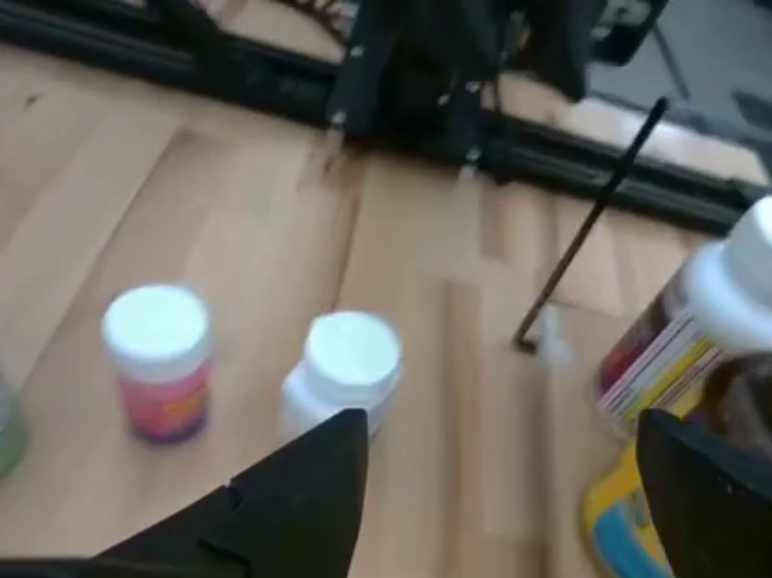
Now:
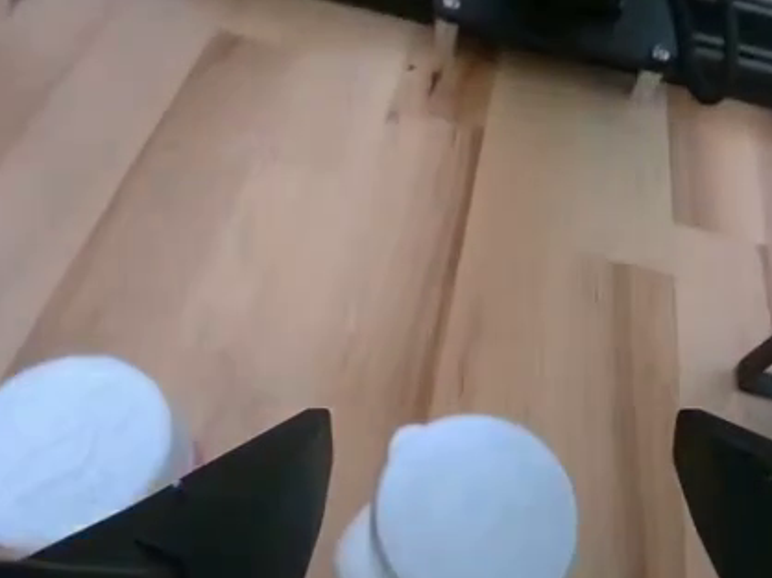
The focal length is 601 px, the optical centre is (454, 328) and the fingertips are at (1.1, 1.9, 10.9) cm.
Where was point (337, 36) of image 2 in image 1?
[261, 135]
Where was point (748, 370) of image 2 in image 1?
[518, 336]
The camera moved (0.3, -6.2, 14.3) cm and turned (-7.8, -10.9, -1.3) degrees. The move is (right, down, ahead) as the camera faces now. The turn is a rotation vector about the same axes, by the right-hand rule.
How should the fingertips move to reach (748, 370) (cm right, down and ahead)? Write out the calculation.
Match in image 1: (518, 336)
Lens distortion: small
Corrected for the turn = (518, 336) rotated by (7.8, 10.9, 1.3) degrees = (639, 255)
Disparity in y = 255 − 370 = -115 px
Pixels from centre = 255 − 328 = -73 px
Depth = (focal length × move down − pixels from centre × move ahead) / disparity = (601 × (-6.2) − (-73) × 14.3) / (-115) = (-3726.2 − (-1043.9)) / (-115) = -2682.3 / (-115) = 23.3 cm
Right of the camera ≈ 11.6 cm
Down from the camera ≈ 1.6 cm
From the fingertips = (right, down, depth) − fingertips = (11.6, 1.6, 23.3) − (1.1, 1.9, 10.9) = (10.5, -0.3, 12.4) cm
Would the fingertips close on that exact spot? no
